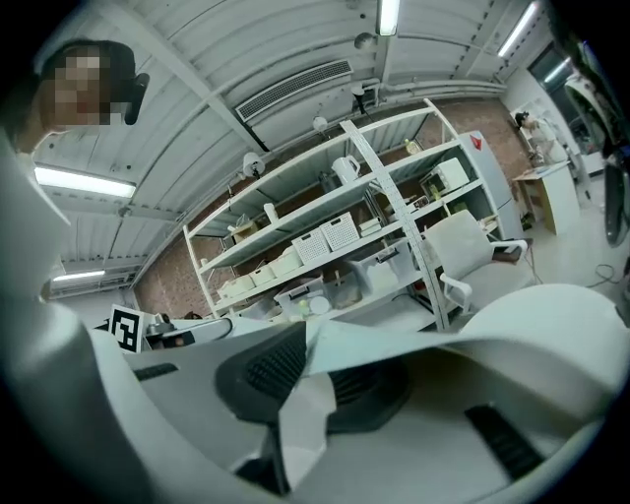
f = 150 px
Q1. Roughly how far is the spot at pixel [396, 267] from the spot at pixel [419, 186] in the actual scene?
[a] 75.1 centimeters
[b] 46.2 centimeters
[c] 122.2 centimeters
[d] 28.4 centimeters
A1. [c] 122.2 centimeters

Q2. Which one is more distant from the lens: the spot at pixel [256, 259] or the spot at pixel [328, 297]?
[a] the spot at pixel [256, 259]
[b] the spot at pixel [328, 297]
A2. [a] the spot at pixel [256, 259]

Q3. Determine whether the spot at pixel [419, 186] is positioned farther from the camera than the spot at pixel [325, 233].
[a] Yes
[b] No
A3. [a] Yes

